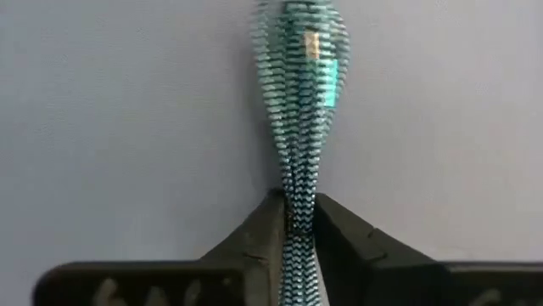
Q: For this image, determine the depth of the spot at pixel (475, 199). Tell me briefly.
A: In camera coordinates, the spot at pixel (475, 199) has a depth of 128 mm.
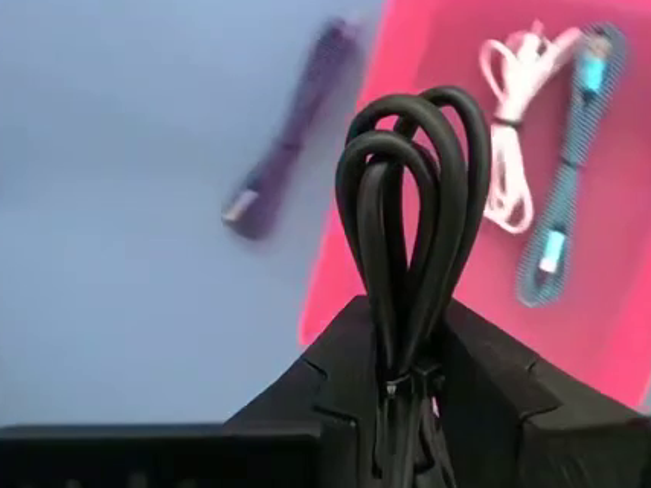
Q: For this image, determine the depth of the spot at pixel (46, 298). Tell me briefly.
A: In camera coordinates, the spot at pixel (46, 298) has a depth of 463 mm.
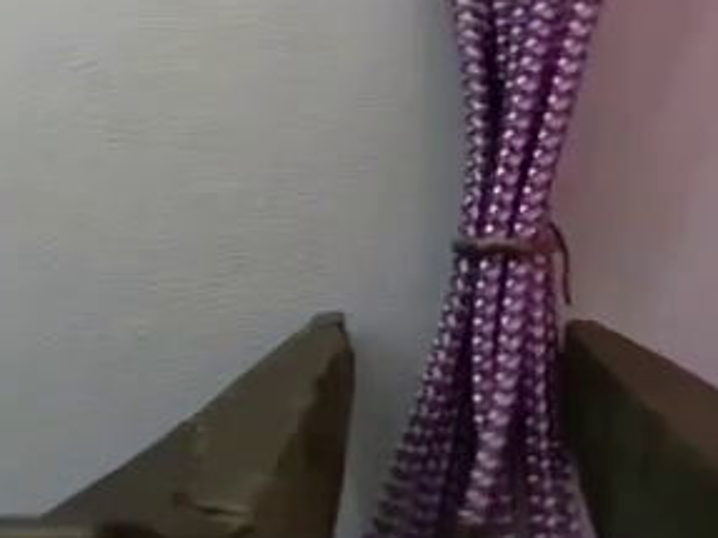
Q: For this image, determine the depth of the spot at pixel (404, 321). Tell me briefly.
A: In camera coordinates, the spot at pixel (404, 321) has a depth of 116 mm.
